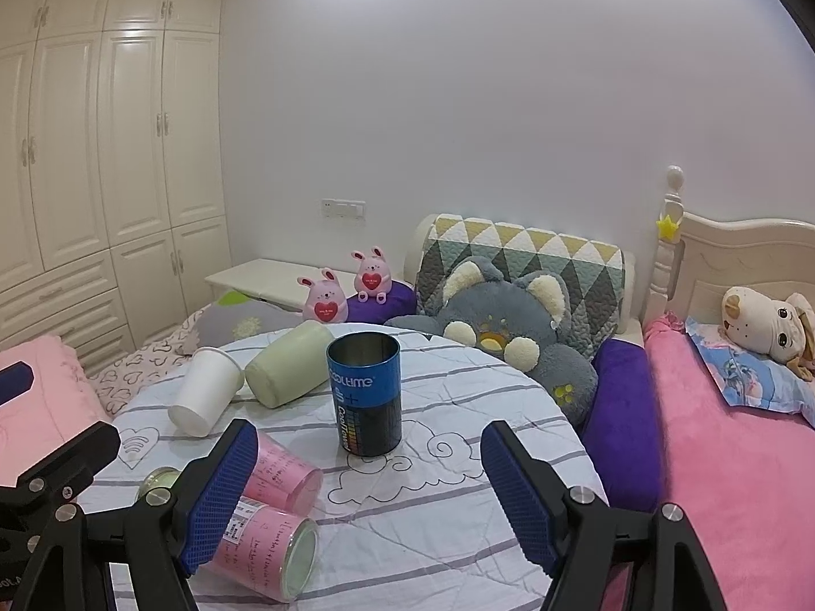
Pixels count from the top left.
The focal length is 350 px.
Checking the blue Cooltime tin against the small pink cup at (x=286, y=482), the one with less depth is the small pink cup.
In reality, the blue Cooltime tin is 6.0 centimetres wide.
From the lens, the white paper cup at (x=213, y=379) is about 36.7 centimetres away.
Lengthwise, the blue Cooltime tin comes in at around 12.1 centimetres.
